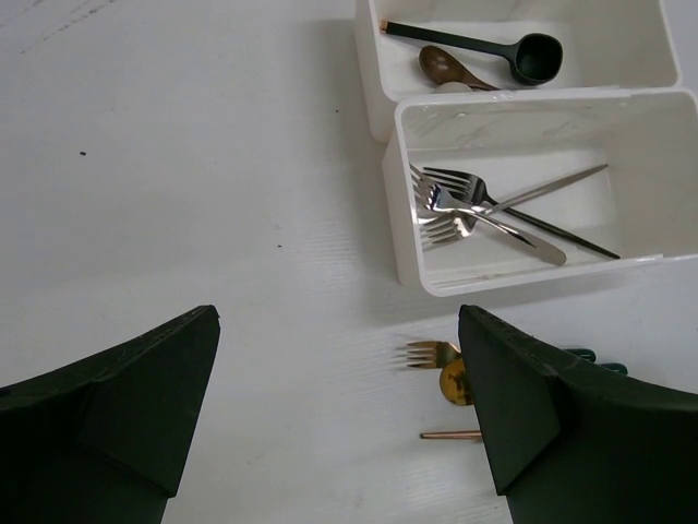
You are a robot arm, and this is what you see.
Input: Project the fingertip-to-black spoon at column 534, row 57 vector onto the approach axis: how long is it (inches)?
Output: 13.4
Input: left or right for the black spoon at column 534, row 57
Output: right
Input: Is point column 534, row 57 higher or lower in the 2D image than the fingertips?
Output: higher
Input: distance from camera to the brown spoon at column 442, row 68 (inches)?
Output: 15.7
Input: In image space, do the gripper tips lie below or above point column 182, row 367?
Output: above
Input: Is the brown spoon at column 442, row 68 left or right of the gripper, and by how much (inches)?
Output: right by 3.6
